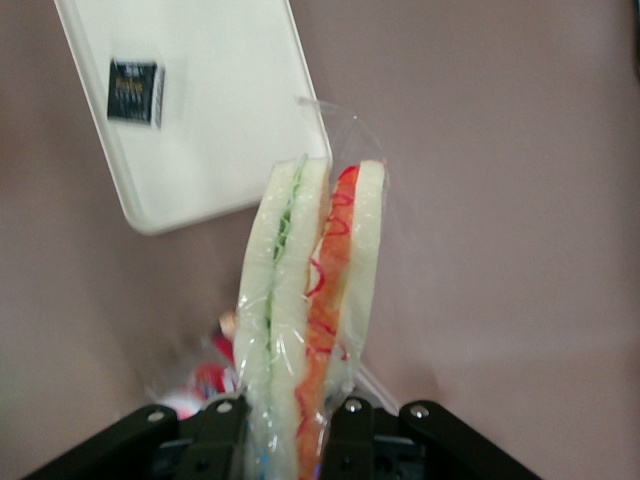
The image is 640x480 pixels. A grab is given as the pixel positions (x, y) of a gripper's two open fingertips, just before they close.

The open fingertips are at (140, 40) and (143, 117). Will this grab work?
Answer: No

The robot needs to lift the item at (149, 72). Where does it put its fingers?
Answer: [[137, 133], [158, 60]]

